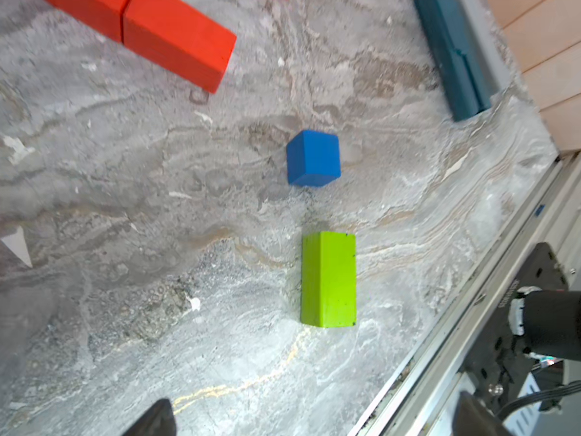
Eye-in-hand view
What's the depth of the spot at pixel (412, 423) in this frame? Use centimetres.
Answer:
27
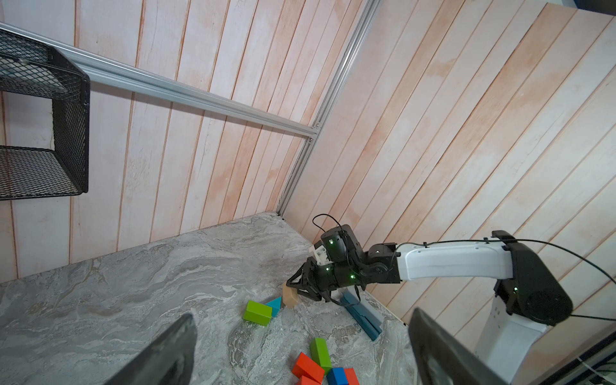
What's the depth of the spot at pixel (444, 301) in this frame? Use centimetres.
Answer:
76
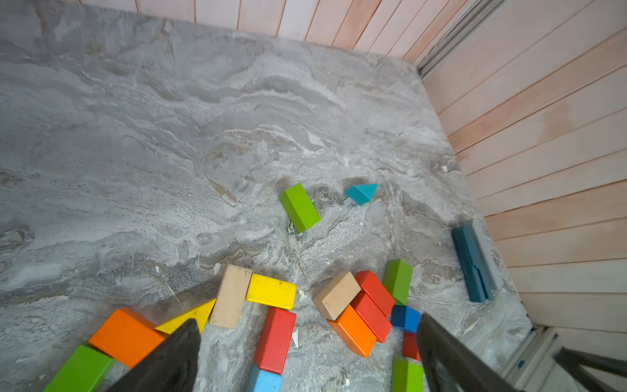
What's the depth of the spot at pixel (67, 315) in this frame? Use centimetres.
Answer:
20
